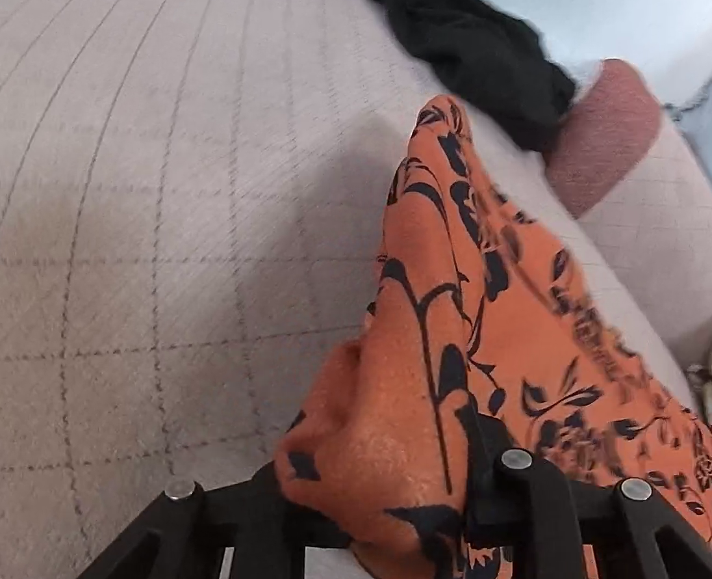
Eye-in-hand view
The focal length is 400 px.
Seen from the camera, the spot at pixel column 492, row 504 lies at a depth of 6.7 cm.
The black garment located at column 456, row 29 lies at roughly 36.3 cm from the camera.
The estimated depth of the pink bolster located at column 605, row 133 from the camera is 42.4 cm.
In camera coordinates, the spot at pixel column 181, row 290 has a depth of 14.2 cm.
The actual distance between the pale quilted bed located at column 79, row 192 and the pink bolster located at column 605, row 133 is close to 55.6 cm.
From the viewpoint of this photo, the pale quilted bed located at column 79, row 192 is 13.0 cm away.
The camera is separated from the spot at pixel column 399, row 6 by 37.6 cm.
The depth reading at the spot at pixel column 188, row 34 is 21.1 cm.
